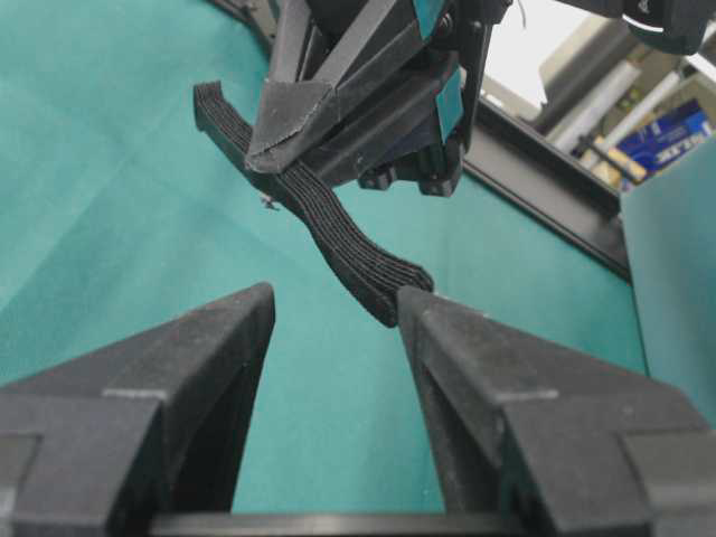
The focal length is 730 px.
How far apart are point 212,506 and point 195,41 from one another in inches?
21.40

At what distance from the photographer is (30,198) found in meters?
0.396

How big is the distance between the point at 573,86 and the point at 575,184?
189.4 cm

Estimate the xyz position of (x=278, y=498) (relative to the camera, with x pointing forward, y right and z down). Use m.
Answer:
(0.359, -0.038, 0.109)

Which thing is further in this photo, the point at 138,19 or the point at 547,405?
the point at 138,19

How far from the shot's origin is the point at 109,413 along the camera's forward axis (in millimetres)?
82

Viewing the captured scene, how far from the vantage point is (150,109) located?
50.5 cm

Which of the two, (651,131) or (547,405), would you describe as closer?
(547,405)

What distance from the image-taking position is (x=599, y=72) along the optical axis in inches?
100.71

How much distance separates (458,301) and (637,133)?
89.35 inches

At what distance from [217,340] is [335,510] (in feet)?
0.935

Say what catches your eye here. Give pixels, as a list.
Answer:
- strip (375, 280)

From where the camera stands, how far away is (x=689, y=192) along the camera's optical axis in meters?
0.739

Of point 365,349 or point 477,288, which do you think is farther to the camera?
point 477,288

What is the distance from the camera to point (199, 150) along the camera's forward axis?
0.505 meters

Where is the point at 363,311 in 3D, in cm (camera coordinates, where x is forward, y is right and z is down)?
(48.8, 0.6, 2.2)

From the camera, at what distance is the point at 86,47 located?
1.677 feet

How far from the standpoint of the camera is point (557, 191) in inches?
31.95
